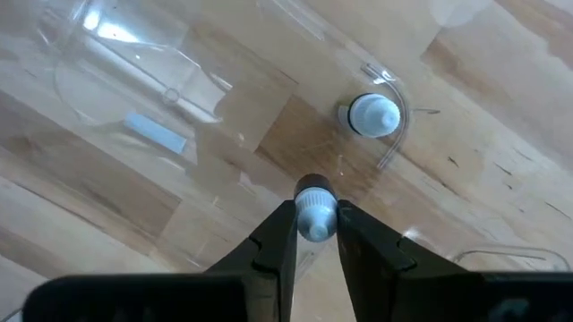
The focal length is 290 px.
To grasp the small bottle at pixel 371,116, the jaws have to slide right.
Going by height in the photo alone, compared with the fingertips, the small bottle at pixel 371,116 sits higher.
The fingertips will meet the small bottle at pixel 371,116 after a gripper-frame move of 2.2 cm to the right, 3.1 cm up and 2.0 cm forward.
